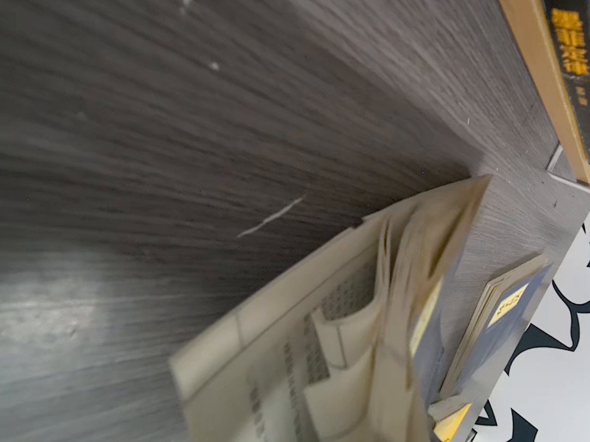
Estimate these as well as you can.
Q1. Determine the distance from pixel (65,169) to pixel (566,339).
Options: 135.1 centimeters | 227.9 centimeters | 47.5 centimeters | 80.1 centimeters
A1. 80.1 centimeters

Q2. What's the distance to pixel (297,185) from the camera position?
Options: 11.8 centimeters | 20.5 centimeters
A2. 11.8 centimeters

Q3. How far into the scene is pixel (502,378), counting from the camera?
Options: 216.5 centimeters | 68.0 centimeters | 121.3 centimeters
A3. 68.0 centimeters

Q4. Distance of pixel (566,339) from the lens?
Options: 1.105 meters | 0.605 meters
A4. 0.605 meters

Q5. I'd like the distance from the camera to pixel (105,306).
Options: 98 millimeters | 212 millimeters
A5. 98 millimeters

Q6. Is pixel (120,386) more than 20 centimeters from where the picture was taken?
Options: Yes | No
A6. No

